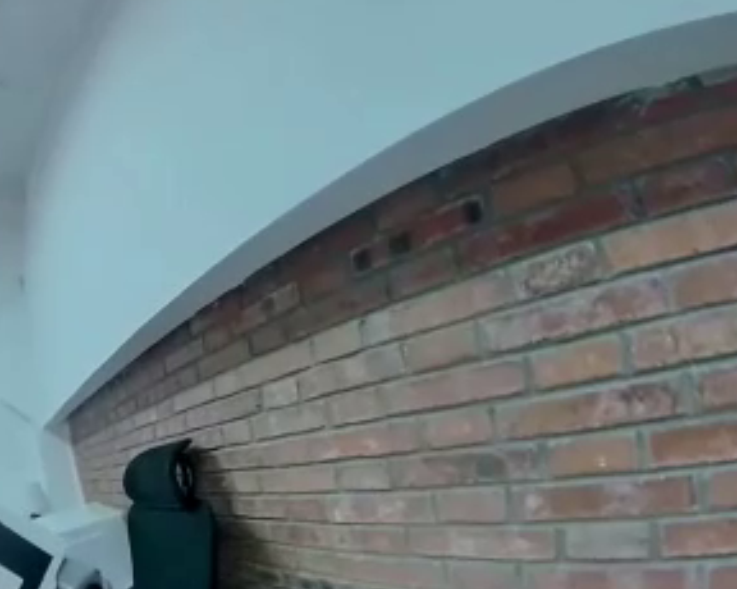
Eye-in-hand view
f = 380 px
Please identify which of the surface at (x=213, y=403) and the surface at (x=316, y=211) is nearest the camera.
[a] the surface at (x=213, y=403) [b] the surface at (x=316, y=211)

b

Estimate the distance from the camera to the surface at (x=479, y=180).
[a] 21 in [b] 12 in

a

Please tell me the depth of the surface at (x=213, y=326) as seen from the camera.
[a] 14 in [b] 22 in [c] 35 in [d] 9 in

c

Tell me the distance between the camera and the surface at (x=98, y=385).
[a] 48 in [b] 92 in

a

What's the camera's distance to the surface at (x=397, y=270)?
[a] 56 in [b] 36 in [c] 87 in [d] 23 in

d

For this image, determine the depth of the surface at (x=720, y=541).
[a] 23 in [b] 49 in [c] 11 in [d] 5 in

c

